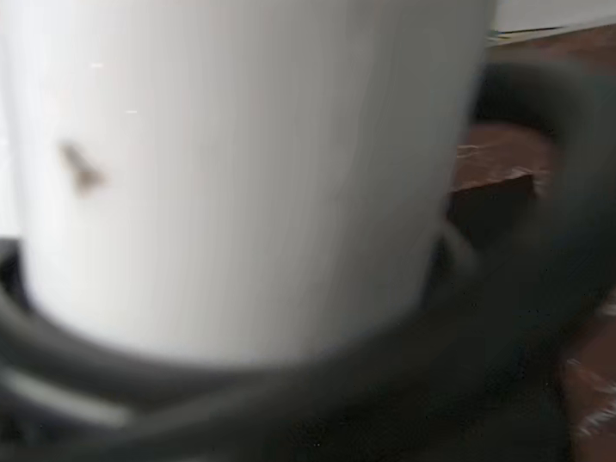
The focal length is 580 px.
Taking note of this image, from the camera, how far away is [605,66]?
54.2 centimetres

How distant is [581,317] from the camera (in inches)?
1.97

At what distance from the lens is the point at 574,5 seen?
0.602 m

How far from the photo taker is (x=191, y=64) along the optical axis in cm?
4.1

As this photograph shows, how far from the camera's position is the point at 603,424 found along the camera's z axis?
0.378 meters

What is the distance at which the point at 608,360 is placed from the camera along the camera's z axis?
0.398 meters

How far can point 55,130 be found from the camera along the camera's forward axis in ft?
0.147

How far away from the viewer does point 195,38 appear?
4.1 cm
